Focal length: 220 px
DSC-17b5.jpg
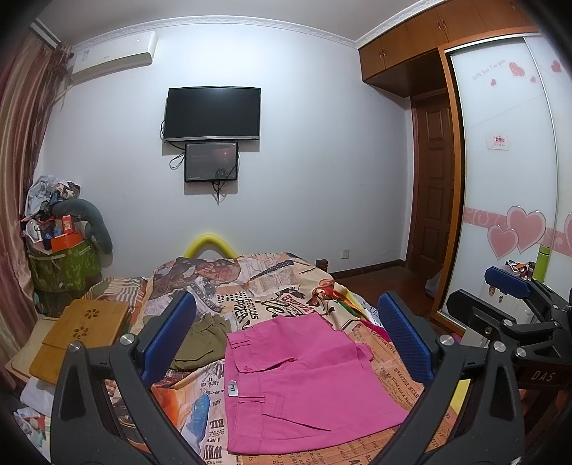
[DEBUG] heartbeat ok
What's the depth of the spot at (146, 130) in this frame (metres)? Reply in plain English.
Looks like 1.29 m.
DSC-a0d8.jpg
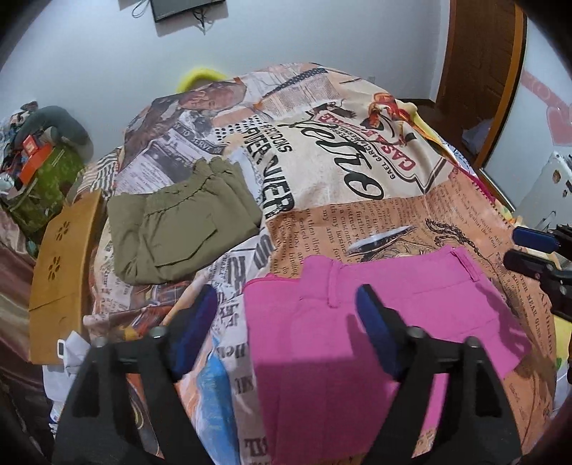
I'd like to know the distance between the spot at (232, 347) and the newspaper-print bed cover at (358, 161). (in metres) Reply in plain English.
Best guess: 0.30 m.
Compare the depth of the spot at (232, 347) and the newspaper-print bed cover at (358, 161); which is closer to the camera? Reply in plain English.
Closer: the spot at (232, 347)
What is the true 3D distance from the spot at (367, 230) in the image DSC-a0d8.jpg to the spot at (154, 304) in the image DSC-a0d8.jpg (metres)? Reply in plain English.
Estimated: 0.32 m.
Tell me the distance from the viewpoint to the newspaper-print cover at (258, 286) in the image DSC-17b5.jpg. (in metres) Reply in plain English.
That's 0.86 m.
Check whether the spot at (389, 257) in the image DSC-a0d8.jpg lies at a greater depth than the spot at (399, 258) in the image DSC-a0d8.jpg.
Yes.
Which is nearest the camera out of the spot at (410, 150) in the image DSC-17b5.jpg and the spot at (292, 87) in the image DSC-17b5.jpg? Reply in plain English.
I'd say the spot at (292, 87) in the image DSC-17b5.jpg.
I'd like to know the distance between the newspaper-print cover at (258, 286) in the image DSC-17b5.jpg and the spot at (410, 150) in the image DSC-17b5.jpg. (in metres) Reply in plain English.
Approximately 2.28 m.
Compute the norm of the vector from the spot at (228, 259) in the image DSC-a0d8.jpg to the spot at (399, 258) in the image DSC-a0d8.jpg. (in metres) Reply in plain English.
Best guess: 0.20 m.
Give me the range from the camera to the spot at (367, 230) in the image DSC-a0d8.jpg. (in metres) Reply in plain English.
About 0.28 m from the camera.
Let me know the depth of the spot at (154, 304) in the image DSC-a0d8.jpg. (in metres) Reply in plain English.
Close to 0.27 m.
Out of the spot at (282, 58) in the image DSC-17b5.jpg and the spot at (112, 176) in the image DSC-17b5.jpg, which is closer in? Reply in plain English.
The spot at (112, 176) in the image DSC-17b5.jpg, I think.
